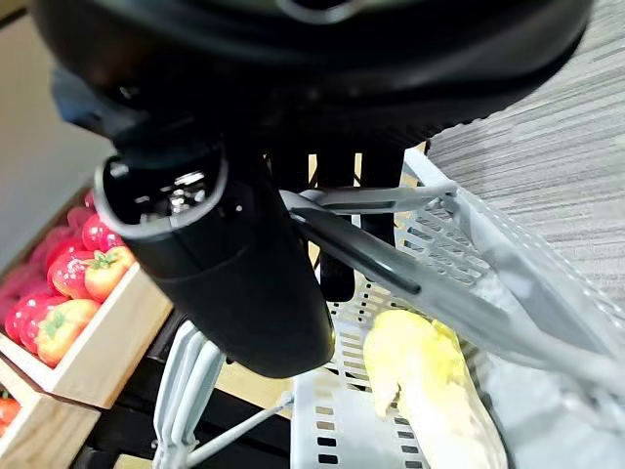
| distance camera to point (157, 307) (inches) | 13.8 |
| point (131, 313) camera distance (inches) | 12.9 |
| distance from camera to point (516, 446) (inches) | 9.8 |
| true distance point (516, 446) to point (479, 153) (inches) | 37.2 |
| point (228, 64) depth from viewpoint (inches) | 1.7 |
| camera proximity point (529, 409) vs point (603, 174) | point (529, 409) |
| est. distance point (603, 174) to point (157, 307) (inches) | 38.2 |
